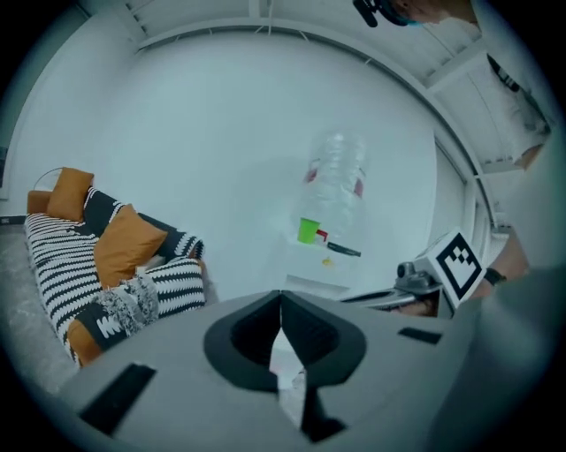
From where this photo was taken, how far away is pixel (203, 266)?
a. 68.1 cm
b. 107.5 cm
a
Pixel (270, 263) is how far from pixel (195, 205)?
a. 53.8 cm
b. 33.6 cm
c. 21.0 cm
a
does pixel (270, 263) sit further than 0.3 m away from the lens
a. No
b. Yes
b
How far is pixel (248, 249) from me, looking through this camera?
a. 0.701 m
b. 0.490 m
a
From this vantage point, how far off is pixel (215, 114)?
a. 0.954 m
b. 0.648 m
b
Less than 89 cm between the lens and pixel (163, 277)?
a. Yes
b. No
a
